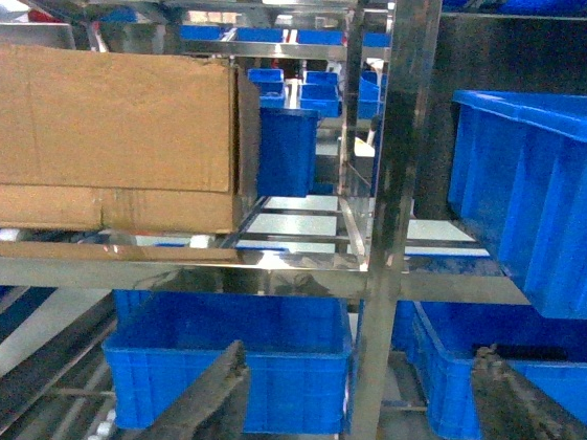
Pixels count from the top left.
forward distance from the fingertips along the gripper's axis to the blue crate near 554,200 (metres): 0.264
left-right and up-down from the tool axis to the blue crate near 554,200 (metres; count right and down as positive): 0.190, 0.066
